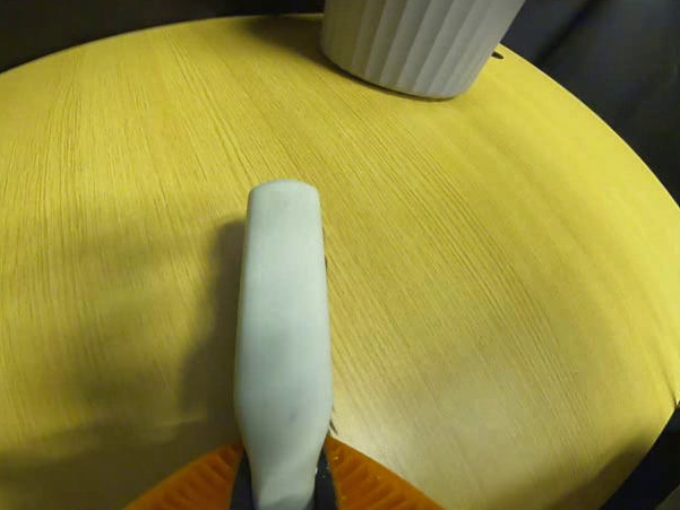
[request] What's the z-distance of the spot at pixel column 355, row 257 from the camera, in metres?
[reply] ~0.212 metres.
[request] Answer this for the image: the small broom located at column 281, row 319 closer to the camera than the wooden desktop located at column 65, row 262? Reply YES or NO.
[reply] YES.
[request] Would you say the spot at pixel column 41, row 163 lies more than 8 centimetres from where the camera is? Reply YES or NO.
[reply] YES.
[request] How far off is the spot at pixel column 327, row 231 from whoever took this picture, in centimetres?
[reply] ~21.8 centimetres.
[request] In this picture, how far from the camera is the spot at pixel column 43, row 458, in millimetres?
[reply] ~104 millimetres.
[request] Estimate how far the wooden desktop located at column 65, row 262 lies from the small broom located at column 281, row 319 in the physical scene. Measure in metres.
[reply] ~0.139 metres.
